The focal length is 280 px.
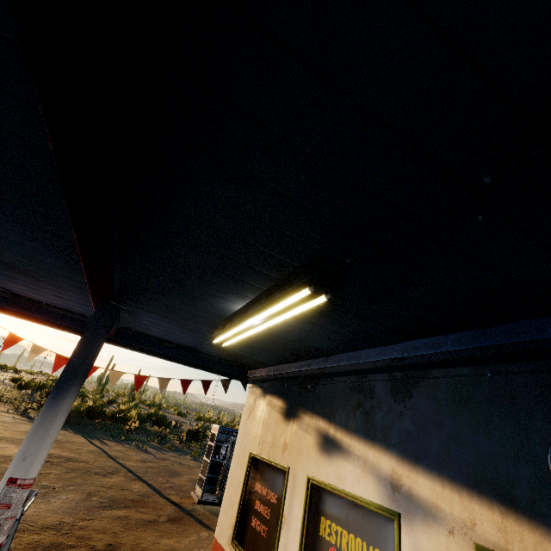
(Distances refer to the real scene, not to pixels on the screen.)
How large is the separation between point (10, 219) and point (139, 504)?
35.4 ft

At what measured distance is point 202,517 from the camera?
945 centimetres

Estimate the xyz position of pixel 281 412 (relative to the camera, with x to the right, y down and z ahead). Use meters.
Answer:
(0.12, 2.84, 5.70)

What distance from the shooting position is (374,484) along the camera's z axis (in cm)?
331

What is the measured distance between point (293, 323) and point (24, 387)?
4940 centimetres

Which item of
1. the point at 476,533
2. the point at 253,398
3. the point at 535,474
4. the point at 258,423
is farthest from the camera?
the point at 253,398

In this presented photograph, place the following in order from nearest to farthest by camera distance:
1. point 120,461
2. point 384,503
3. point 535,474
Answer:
point 535,474 < point 384,503 < point 120,461

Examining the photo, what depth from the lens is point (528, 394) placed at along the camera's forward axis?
239 centimetres

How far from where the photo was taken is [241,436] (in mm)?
6875

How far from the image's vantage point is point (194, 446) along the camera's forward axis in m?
25.7

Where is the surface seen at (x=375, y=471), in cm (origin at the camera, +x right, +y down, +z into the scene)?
(122, 238, 335)

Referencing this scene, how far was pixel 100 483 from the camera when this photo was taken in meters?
10.3

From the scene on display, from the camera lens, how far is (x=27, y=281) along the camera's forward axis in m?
4.43

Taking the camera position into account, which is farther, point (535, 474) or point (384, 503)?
point (384, 503)

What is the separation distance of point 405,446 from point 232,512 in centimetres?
473

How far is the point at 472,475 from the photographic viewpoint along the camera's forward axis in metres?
2.51

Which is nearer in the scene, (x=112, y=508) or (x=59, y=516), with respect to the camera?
(x=59, y=516)

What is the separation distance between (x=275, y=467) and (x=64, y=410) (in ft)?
12.5

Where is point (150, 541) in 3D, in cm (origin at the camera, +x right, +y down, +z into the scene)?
(-317, 673, 696)

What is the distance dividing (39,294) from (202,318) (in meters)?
3.26

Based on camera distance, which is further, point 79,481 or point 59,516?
point 79,481

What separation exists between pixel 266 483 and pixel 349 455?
2.44 meters

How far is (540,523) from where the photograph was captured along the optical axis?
204cm
